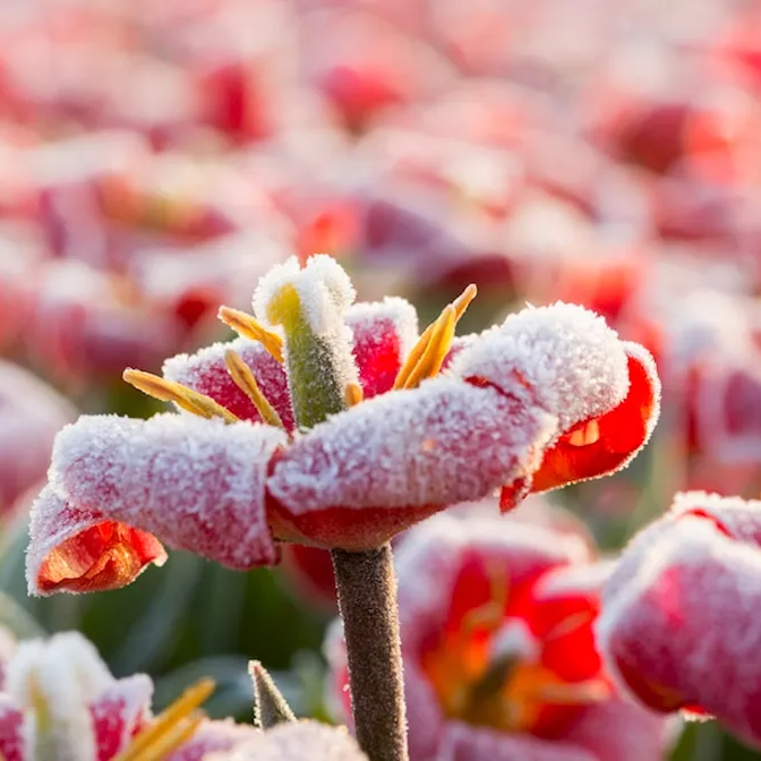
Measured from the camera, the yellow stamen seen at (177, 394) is 295 millimeters away.
